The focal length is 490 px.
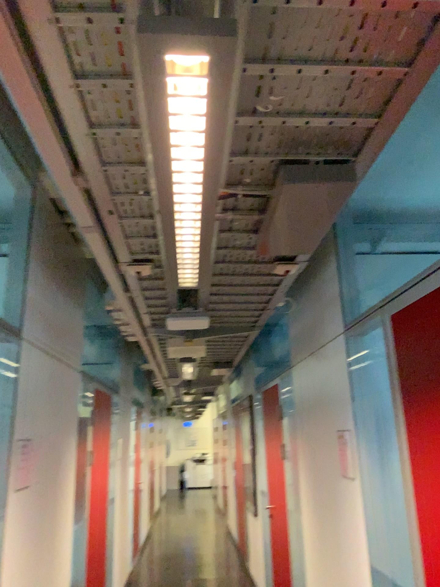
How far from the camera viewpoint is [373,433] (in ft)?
7.02

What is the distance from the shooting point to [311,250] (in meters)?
1.67

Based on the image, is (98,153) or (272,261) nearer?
(98,153)

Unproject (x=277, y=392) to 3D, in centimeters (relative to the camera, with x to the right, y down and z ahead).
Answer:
(51, 92, 428)

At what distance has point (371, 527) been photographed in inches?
81.3

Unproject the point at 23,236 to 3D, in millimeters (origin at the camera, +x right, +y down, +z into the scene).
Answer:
(-1169, -304, 2918)

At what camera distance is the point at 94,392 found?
12.4 ft

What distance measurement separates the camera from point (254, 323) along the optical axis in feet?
9.64

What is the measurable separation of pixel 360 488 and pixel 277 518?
2419 mm

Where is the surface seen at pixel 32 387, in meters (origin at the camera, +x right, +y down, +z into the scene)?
(-0.88, 0.47, 2.29)

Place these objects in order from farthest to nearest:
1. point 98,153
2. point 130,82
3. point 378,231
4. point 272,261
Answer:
point 378,231, point 272,261, point 98,153, point 130,82

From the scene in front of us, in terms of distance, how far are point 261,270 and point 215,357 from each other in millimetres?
2062

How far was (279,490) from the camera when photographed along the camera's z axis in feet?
13.9

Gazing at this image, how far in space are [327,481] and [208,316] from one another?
1122 millimetres

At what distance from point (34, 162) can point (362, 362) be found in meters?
1.74

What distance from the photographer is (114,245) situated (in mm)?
1721

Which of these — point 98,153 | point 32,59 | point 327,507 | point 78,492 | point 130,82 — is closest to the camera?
point 32,59

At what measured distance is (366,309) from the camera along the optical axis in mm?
2203

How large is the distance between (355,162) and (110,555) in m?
4.18

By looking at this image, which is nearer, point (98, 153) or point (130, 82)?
point (130, 82)

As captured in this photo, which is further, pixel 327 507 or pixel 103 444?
pixel 103 444

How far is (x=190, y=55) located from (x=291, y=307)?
8.98 ft

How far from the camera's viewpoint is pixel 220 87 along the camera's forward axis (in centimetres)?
85
